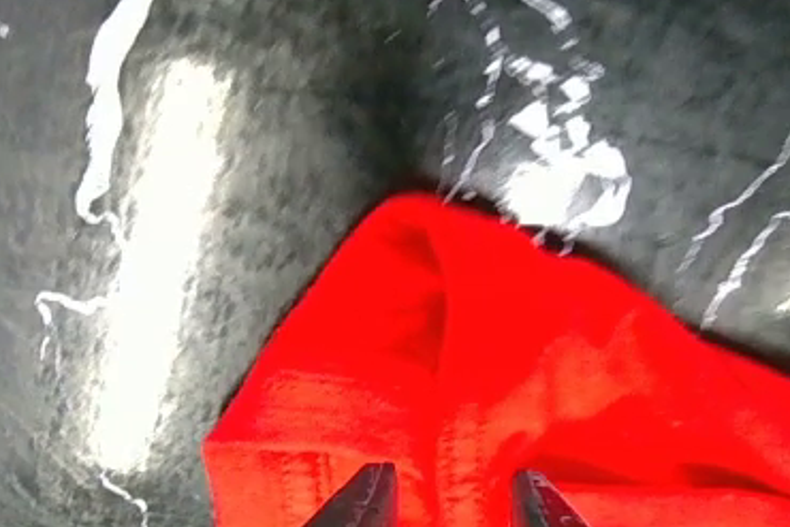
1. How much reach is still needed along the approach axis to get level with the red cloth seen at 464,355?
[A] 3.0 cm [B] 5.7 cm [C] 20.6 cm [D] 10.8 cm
[A]
